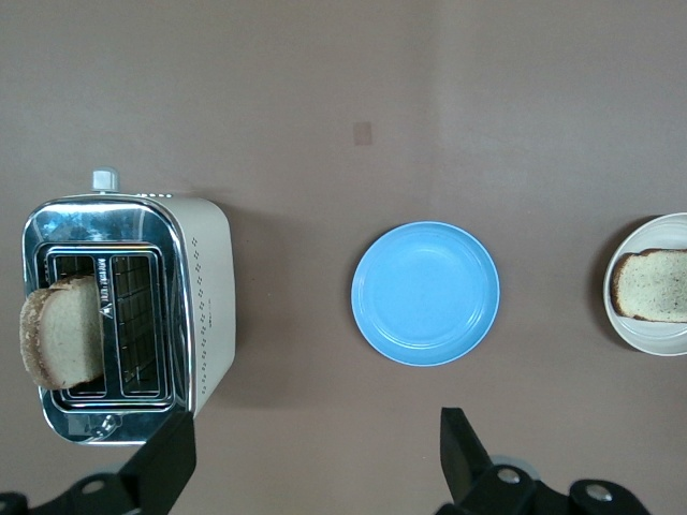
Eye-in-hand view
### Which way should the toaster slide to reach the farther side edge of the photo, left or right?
right

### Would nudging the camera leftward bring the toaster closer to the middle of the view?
yes

